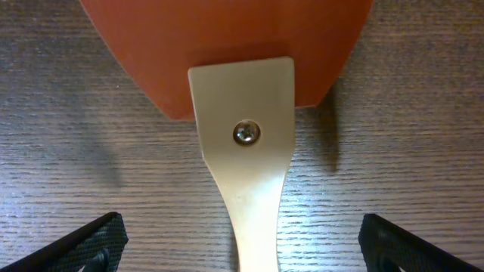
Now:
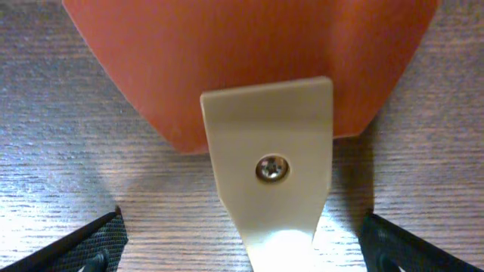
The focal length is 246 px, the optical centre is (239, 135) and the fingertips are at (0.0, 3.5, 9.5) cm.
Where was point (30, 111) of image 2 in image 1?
[35, 84]
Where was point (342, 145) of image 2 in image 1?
[306, 118]
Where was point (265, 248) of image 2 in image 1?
[242, 203]
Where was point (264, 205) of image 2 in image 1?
[240, 165]
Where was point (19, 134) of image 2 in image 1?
[23, 105]
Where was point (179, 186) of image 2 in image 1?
[169, 154]
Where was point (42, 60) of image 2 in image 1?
[48, 39]
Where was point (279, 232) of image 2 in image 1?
[253, 187]
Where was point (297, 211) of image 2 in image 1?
[268, 169]
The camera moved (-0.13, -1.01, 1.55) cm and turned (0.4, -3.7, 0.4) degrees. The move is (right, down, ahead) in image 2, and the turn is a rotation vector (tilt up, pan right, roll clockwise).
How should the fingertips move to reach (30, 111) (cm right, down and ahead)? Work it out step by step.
Same point in image 1: (35, 84)
Lens distortion: small
Without the rotation = (35, 84) rotated by (-0.4, 3.7, -0.4) degrees = (60, 90)
Shift in x = 60 − 30 = 30 px
Pixels from centre = 60 − 239 = -179 px
Depth = (focal length × move right − pixels from centre × move ahead) / shift = (246 × (-0.13) − (-179) × 1.55) / 30 = (-31.98 − (-277.45)) / 30 = 245.47 / 30 = 8.2 cm
Right of the camera = (x − centre x) × depth / focal length = (30 − 239) × 8.2 / 246 = -7.0 cm
Down from the camera = (y − centre y) × depth / focal length = (111 − 135) × 8.2 / 246 = -0.8 cm
From the fingertips = (right, down, depth) − fingertips = (-7.0, -0.8, 8.2) − (0.0, 3.5, 9.5) = (-7.0, -4.3, -1.3) cm
Would the fingertips close on that exact spot? no
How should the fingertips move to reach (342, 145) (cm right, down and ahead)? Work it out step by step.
Same point in image 1: (306, 118)
Lens distortion: small
Without the rotation = (306, 118) rotated by (-0.4, 3.7, -0.4) degrees = (323, 119)
Shift in y = 119 − 145 = -26 px
Pixels from centre = 119 − 135 = -16 px
Depth = (focal length × move down − pixels from centre × move ahead) / shift = (246 × (-1.01) − (-16) × 1.55) / (-26) = (-248.46 − (-24.8)) / (-26) = -223.66 / (-26) = 8.6 cm
Right of the camera = (x − centre x) × depth / focal length = (342 − 239) × 8.6 / 246 = 3.6 cm
Down from the camera = (y − centre y) × depth / focal length = (145 − 135) × 8.6 / 246 = 0.3 cm
From the fingertips = (right, down, depth) − fingertips = (3.6, 0.3, 8.6) − (0.0, 3.5, 9.5) = (3.6, -3.2, -0.9) cm
Would the fingertips close on that exact spot? no
